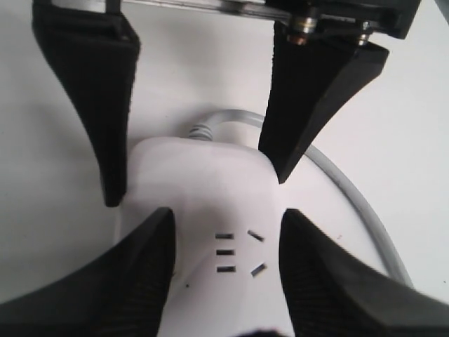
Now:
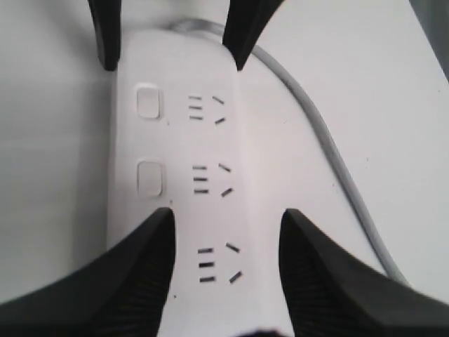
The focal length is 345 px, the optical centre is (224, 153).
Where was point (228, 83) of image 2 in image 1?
[269, 208]
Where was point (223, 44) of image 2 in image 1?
[260, 150]
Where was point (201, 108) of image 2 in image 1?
[234, 252]
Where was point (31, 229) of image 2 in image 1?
out of view
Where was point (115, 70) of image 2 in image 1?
[118, 203]
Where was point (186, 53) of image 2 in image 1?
[214, 168]
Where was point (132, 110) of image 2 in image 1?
hidden
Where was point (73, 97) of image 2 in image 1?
[62, 232]
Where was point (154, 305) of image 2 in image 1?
on the gripper
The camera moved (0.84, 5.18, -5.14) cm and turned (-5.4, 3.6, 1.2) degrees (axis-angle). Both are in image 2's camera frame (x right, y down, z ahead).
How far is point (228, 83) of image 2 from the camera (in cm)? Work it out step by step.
In image 1: (269, 208)
Lens distortion: small
Corrected for the turn = (269, 208) rotated by (5.4, -3.6, -1.2) degrees = (248, 174)
Disparity in y = 174 - 83 = 91 px
Pixels from centre = 174 - 153 = 21 px
Depth = (focal length × move down - pixels from centre × move ahead) / disparity = (345 × 5.18 - 21 × (-5.14)) / 91 = (1787.1 - (-107.94)) / 91 = 1895.04 / 91 = 20.8 cm
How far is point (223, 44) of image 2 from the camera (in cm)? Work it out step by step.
In image 1: (260, 150)
Lens distortion: small
Corrected for the turn = (260, 150) rotated by (5.4, -3.6, -1.2) degrees = (238, 117)
Disparity in y = 117 - 44 = 73 px
Pixels from centre = 117 - 153 = -36 px
Depth = (focal length × move down - pixels from centre × move ahead) / disparity = (345 × 5.18 - (-36) × (-5.14)) / 73 = (1787.1 - 185.04) / 73 = 1602.06 / 73 = 21.9 cm
